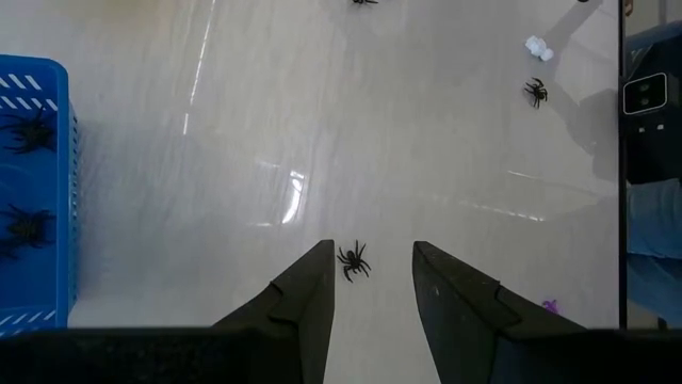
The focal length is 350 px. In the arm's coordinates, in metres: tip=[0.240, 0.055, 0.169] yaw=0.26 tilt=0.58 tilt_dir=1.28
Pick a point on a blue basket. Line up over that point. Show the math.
Blue basket: pixel (36, 172)
Going straight down, the gripper lands at: (286, 247)
Error right in the image ≈ -0.164 m
Error up in the image ≈ 0.049 m
Image right, in the arm's axes = (cos(yaw), sin(yaw)) = (cos(0.26), sin(0.26)) = (0.966, 0.257)
Image up, in the arm's axes = (-sin(yaw), cos(yaw)) = (-0.257, 0.966)
Move = error right × image right + error up × image up = -0.164 × (0.966, 0.257) + 0.049 × (-0.257, 0.966) = (-0.171, 0.005) m
New position = tip + move = (0.240, 0.055) + (-0.171, 0.005) = (0.069, 0.060) m
Distance to move = √((-0.171)² + 0.005²) = 0.171 m
Lined up before moving (within 0.02 m)? 0.171 ≥ 0.02, so no
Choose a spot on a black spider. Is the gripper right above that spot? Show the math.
Black spider: pixel (536, 90)
Going straight down, the gripper lands at: (286, 247)
Error right in the image ≈ 0.281 m
Error up in the image ≈ 0.176 m
Image right, in the arm's axes = (cos(yaw), sin(yaw)) = (cos(0.26), sin(0.26)) = (0.966, 0.257)
Image up, in the arm's axes = (-sin(yaw), cos(yaw)) = (-0.257, 0.966)
Move = error right × image right + error up × image up = 0.281 × (0.966, 0.257) + 0.176 × (-0.257, 0.966) = (0.226, 0.242) m
New position = tip + move = (0.240, 0.055) + (0.226, 0.242) = (0.466, 0.297) m
Distance to move = √(0.226² + 0.242²) = 0.331 m
Lined up (within 0.02 m)? 0.331 ≥ 0.02, so no
